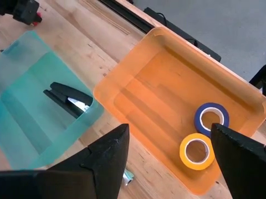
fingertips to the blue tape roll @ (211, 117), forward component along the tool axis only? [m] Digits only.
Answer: 0.217
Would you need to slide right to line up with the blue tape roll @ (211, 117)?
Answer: yes
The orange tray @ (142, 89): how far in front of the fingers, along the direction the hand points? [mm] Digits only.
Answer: 274
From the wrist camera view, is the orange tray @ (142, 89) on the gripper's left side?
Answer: yes
